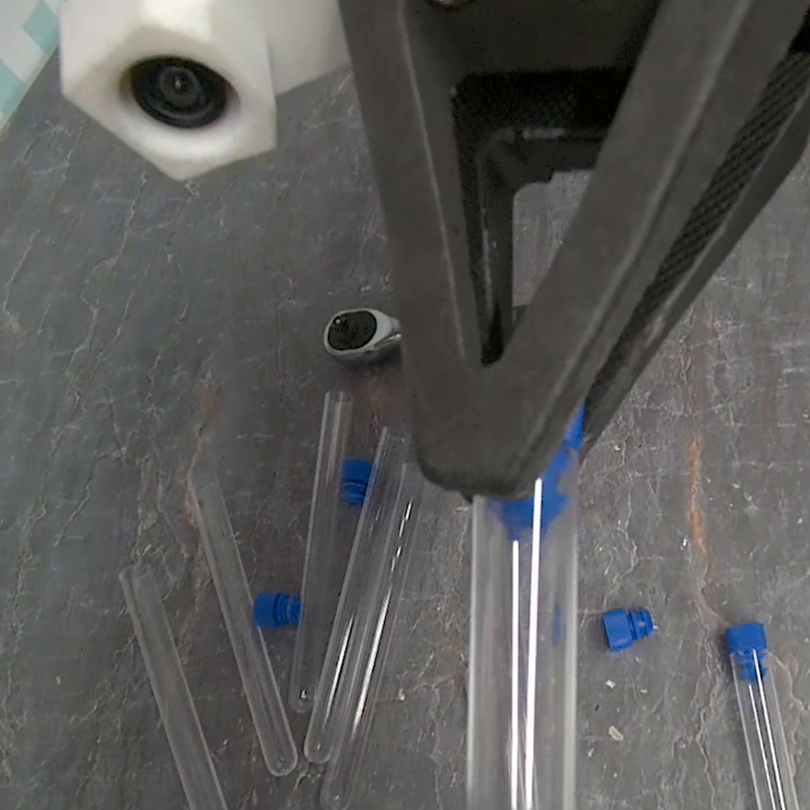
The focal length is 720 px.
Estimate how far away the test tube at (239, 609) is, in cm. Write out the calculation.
Real span: about 15.8 cm
Edges: (199, 469), (286, 773)
Span in pixels = sqrt((286 - 199)^2 + (773 - 469)^2) = 316 px
Distance from the camera = focal length * real span / span in pixels = 720 * 15.8 / 316 = 36.0 cm
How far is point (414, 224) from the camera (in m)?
0.096
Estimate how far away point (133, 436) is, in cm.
40.7
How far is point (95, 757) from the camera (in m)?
0.346
